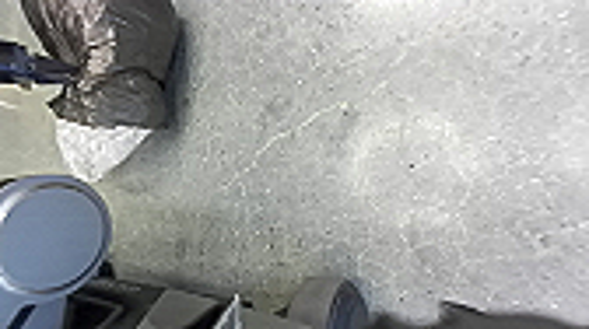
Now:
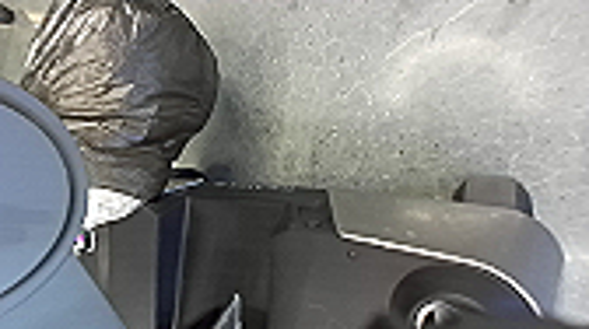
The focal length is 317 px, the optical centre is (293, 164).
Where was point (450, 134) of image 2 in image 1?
[309, 230]
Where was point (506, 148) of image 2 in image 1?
[353, 247]
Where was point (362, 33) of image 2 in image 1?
[238, 130]
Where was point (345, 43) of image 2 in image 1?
[225, 139]
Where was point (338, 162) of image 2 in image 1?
[220, 252]
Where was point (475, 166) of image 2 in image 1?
[330, 263]
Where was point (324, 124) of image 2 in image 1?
[209, 213]
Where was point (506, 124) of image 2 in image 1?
[351, 223]
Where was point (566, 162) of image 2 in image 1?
[400, 264]
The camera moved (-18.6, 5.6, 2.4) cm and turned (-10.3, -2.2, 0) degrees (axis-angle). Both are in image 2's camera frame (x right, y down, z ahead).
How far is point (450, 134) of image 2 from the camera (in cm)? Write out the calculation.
In image 1: (309, 230)
Lens distortion: small
Corrected for the turn = (309, 230) rotated by (10.3, 2.2, 0) degrees = (321, 172)
Disparity in x = 321 - 450 = -129 px
Pixels from centre = 321 - 293 = 28 px
Depth = (focal length * move right - pixels from centre * move ahead) / disparity = (317 * (-18.6) - 28 * 2.4) / (-129) = (-5896.2 - 67.2) / (-129) = -5963.4 / (-129) = 46.2 cm
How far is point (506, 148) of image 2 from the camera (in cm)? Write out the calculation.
In image 1: (353, 247)
Lens distortion: small
Corrected for the turn = (353, 247) rotated by (10.3, 2.2, 0) degrees = (364, 189)
Disparity in x = 364 - 506 = -142 px
Pixels from centre = 364 - 293 = 71 px
Depth = (focal length * move right - pixels from centre * move ahead) / disparity = (317 * (-18.6) - 71 * 2.4) / (-142) = (-5896.2 - 170.4) / (-142) = -6066.6 / (-142) = 42.7 cm
